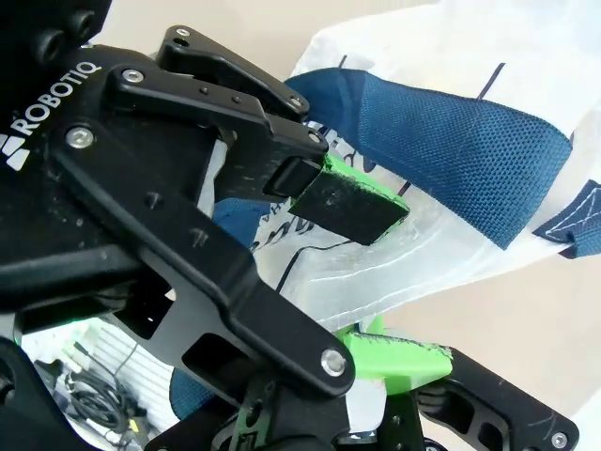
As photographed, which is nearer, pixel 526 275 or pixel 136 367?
pixel 526 275

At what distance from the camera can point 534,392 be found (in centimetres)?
40.9

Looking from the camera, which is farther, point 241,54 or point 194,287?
point 241,54

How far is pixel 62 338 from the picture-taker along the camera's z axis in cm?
64.2

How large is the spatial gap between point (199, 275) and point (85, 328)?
757 millimetres

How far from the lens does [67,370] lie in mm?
700

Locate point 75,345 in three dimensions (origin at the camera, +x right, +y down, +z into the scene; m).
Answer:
(-0.518, 0.258, 0.662)

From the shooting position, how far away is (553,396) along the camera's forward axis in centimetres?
41.2

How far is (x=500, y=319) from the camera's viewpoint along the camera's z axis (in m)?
0.38

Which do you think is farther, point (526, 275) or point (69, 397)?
point (69, 397)

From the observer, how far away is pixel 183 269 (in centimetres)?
6.4

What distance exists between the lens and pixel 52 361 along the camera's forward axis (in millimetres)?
669

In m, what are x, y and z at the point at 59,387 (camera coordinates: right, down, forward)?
(-0.665, 0.428, 0.735)

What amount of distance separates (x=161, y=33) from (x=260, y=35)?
11.1 cm

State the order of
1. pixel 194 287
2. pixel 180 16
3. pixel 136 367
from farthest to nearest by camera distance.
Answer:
pixel 136 367
pixel 180 16
pixel 194 287

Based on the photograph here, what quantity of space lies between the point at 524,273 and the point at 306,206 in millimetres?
360

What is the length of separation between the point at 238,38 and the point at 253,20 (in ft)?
0.08

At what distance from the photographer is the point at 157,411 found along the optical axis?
0.71 m

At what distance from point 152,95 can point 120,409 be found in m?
0.88

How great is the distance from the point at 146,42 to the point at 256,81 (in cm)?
28.3

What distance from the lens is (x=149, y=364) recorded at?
0.67 meters

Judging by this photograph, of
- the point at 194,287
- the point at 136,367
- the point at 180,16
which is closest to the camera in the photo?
the point at 194,287

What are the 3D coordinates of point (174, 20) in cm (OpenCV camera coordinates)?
(-13.0, -23.1, 30.2)
